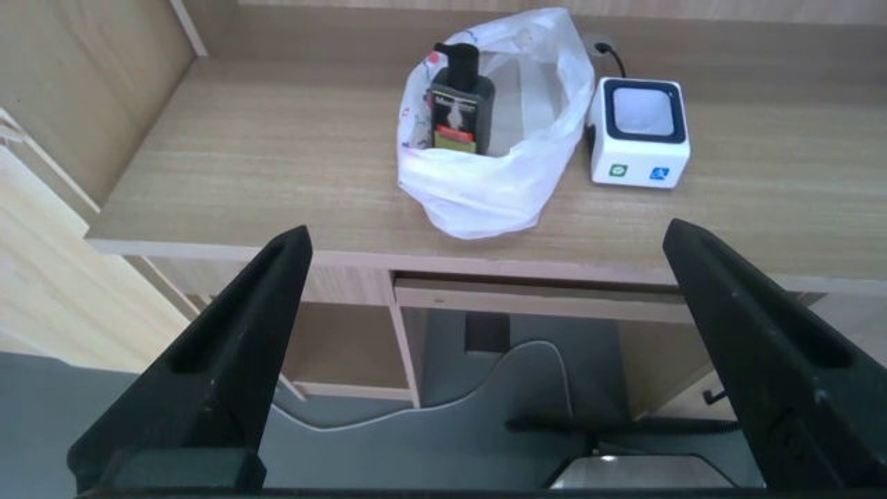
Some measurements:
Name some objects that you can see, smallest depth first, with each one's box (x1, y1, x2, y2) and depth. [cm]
black pump bottle: [431, 43, 495, 155], 47.3 cm
white plastic bag: [398, 8, 595, 240], 63.5 cm

